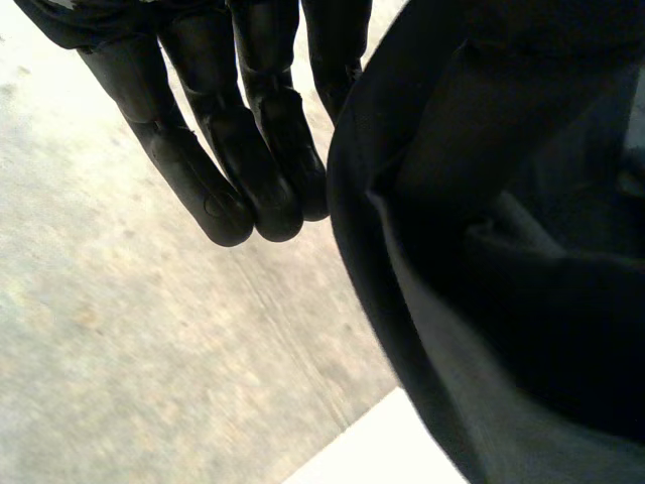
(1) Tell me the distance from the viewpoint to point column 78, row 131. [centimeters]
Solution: 63.3
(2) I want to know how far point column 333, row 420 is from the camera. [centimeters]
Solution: 69.8
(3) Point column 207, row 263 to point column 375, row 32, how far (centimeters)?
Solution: 58.8
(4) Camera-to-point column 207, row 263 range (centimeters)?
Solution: 66.9
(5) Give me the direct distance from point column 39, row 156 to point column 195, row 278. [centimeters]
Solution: 30.4
